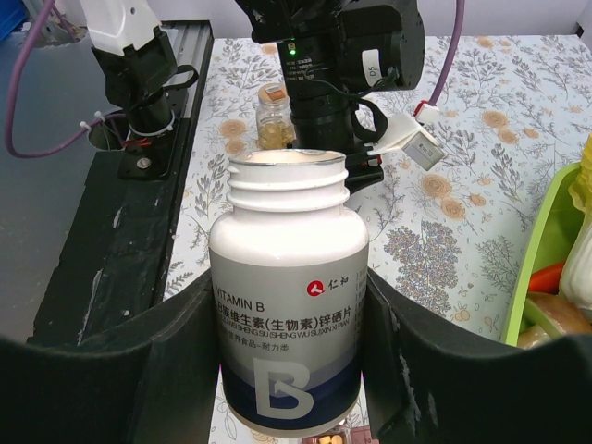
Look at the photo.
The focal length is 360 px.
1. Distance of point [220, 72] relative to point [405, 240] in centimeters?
43.2 cm.
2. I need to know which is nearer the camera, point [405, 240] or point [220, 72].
Point [405, 240].
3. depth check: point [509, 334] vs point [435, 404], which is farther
Point [509, 334].
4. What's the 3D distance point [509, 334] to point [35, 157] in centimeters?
58.2 cm.
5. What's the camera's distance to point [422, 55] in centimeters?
28.3 cm.
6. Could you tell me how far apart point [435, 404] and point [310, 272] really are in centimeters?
4.2 cm.
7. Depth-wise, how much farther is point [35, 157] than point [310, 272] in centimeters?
38.6 cm.
